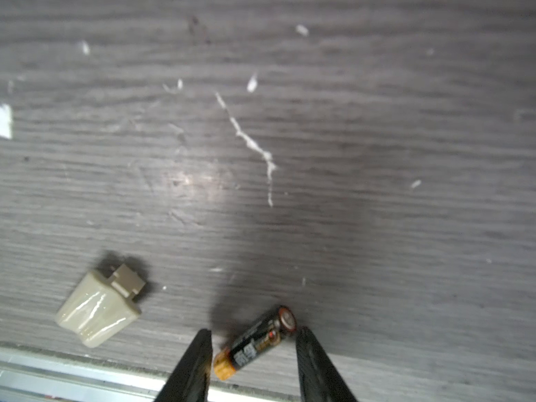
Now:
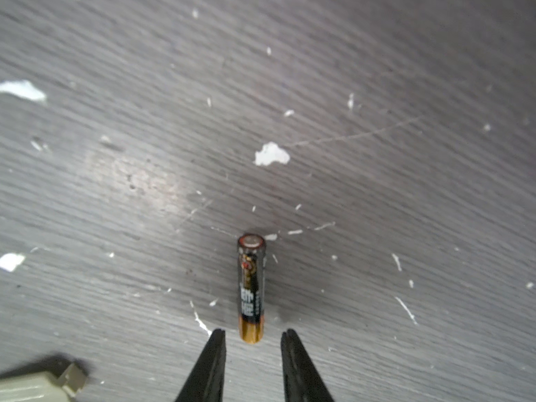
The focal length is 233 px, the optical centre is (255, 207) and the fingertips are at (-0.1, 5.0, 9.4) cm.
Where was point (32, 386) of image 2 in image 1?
[94, 293]
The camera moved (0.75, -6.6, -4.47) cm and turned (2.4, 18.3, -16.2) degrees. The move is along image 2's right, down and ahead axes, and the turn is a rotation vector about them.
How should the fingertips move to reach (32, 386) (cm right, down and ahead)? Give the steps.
Same point in image 1: (94, 293)
Lens distortion: small
With the camera's turn undone = (94, 293) rotated by (-2.4, -18.3, 16.2) degrees = (-89, 259)
Parallax in y = 259 - 386 = -127 px
Pixels from centre = 259 - 207 = 52 px
Depth = (focal length * move down - pixels from centre * move ahead) / parallax = (233 * (-6.6) - 52 * (-4.47)) / (-127) = (-1537.8 - (-232.44)) / (-127) = -1305.36 / (-127) = 10.3 cm
Right of the camera ≈ -9.9 cm
Down from the camera ≈ 7.4 cm
Offset = (right, down, depth) - fingertips = (-9.9, 7.4, 10.3) - (-0.1, 5.0, 9.4) = (-9.8, 2.4, 0.9) cm
Between the fingers? no
